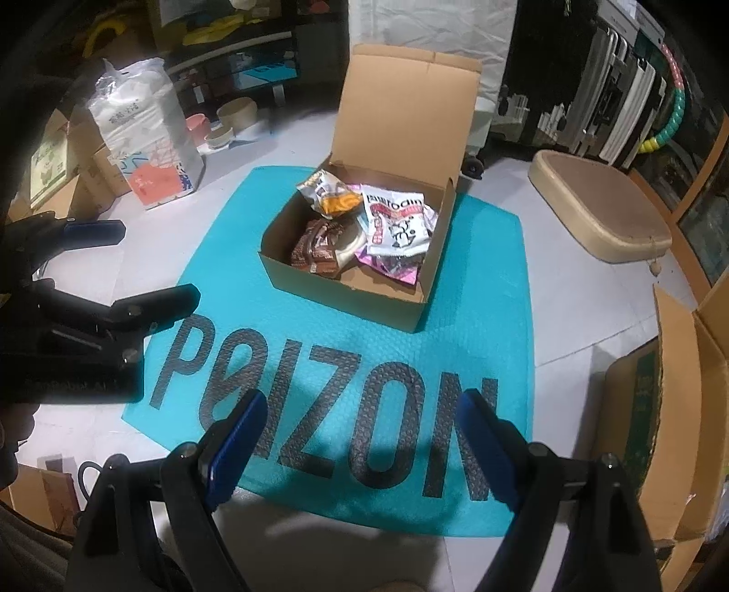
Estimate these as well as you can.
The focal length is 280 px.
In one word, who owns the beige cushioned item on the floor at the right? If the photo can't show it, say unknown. Unknown
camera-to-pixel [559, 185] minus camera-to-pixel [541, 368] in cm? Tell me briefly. Along the optical axis, pixel [559, 185] is offset behind pixel [541, 368] by 13.4 centimetres.
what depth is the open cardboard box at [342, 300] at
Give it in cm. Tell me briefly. The distance between the lens and the open cardboard box at [342, 300] is 38.7 centimetres.
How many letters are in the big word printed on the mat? Six letters.
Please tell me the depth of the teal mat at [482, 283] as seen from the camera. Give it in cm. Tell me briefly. The teal mat at [482, 283] appears at a camera distance of 44.3 centimetres.
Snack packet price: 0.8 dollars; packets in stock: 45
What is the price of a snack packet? A snack packet costs 0.8 dollars.
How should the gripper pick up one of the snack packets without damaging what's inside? Grip it gently by an edge.
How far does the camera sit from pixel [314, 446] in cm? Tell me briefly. The range from the camera to pixel [314, 446] is 33.0 centimetres.
